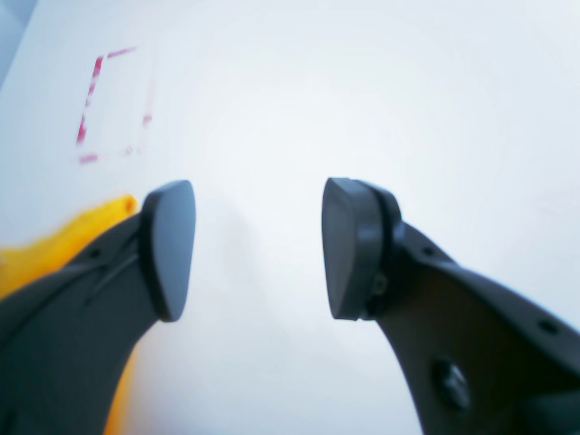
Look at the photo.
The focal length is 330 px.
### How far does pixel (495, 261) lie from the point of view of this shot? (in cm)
18 cm.

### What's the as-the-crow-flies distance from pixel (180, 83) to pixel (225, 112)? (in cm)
7 cm.

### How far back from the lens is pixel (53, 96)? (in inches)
15 in.

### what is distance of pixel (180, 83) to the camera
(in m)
0.31 m.

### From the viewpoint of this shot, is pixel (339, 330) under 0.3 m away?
Yes.

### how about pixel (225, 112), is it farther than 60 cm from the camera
No.

